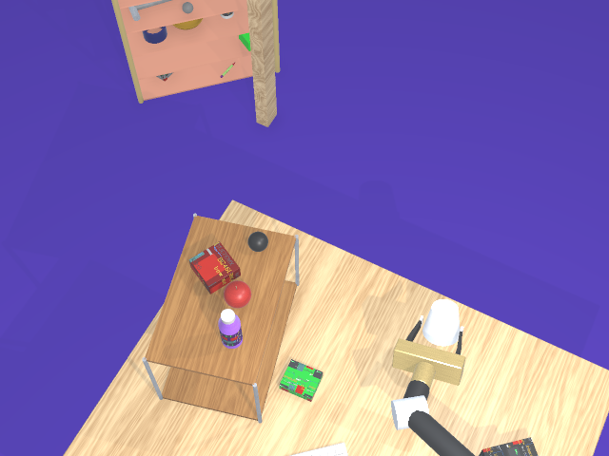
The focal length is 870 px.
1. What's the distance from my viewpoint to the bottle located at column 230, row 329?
1.83 meters.
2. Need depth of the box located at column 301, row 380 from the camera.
2.12 meters.
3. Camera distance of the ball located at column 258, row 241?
1.99 meters.
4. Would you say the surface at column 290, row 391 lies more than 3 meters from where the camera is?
Nope.
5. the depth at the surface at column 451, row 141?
3.51 meters.
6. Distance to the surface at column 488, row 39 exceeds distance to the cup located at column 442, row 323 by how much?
1.82 meters.
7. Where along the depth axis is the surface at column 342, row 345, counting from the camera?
2.19 meters.
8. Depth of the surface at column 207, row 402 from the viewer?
2.11 meters.
